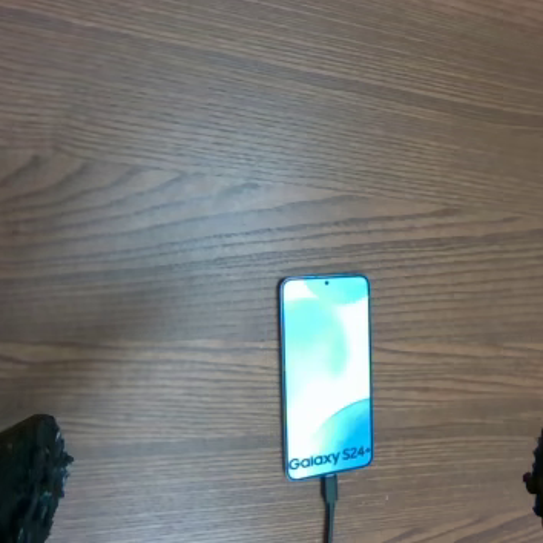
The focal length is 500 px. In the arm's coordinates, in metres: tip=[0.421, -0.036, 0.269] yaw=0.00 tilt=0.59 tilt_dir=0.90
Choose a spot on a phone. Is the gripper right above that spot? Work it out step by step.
Phone: pixel (325, 327)
Spot straight below the gripper: (155, 312)
Gap right in the image ≈ 0.127 m
Gap up in the image ≈ -0.015 m
Image right, in the arm's axes = (cos(yaw), sin(yaw)) = (cos(0.00), sin(0.00)) = (1.000, 0.000)
Image up, in the arm's axes = (-sin(yaw), cos(yaw)) = (0.000, 1.000)
Move = gap right × image right + gap up × image up = 0.127 × (1.000, 0.000) + (-0.015) × (0.000, 1.000) = (0.127, -0.015) m
New position = tip + move = (0.421, -0.036) + (0.127, -0.015) = (0.548, -0.051) m
Distance to move = √(0.127² + (-0.015)²) = 0.128 m
Lined up (within 0.02 m)? 0.128 ≥ 0.02, so no
